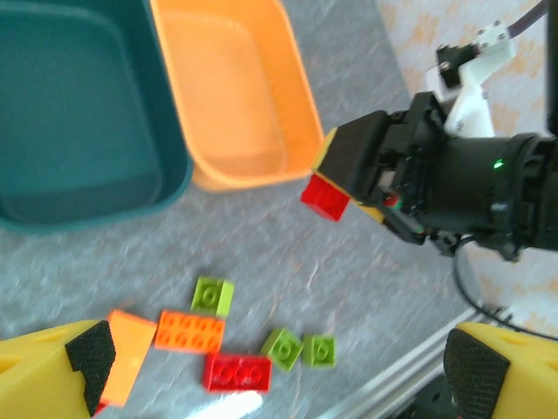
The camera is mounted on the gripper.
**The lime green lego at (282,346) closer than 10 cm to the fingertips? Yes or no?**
No.

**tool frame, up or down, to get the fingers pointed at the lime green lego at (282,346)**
Down.

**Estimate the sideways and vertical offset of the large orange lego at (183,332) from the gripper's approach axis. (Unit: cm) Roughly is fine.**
Left 9 cm, then down 17 cm.

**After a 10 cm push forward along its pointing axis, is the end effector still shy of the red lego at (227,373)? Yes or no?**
Yes.

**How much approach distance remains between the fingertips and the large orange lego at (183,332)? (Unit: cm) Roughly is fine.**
17 cm.

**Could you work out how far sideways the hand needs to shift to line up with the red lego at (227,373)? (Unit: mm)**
Left 48 mm.

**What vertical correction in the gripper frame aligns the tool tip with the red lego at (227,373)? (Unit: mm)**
Down 208 mm.

